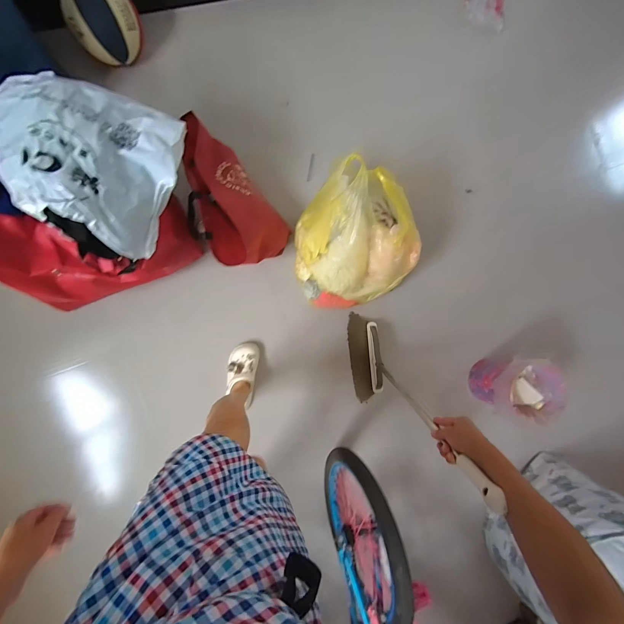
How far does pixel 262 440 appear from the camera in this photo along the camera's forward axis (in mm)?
1202

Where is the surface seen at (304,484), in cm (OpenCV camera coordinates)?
(-3.1, 69.0, 117.3)

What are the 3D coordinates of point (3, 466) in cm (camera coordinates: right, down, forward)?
(-141.1, 70.7, 133.8)

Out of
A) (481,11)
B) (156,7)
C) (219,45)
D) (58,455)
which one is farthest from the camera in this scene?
(58,455)

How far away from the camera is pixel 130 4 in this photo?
0.895 meters

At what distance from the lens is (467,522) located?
130.3 centimetres

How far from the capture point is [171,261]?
991 millimetres

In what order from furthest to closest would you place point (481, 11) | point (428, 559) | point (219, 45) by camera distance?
point (428, 559) > point (481, 11) > point (219, 45)

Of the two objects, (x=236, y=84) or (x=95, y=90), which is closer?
(x=95, y=90)

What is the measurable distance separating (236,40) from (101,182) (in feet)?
2.884

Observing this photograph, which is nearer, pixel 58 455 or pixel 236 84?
pixel 236 84

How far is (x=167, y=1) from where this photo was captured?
0.969m

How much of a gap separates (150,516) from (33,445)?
1.586 meters

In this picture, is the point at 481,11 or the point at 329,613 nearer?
the point at 329,613

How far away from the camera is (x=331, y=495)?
3.639ft

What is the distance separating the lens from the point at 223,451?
0.562 meters

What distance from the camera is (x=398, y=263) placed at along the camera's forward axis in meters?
1.017

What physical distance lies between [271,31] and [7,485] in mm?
2248

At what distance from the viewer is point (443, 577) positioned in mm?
1350

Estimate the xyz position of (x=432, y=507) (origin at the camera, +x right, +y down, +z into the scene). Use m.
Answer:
(0.588, 0.955, 1.429)

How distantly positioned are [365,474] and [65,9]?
159.5 cm

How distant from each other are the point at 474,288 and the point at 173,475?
129.0 cm

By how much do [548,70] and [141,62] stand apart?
197.5cm
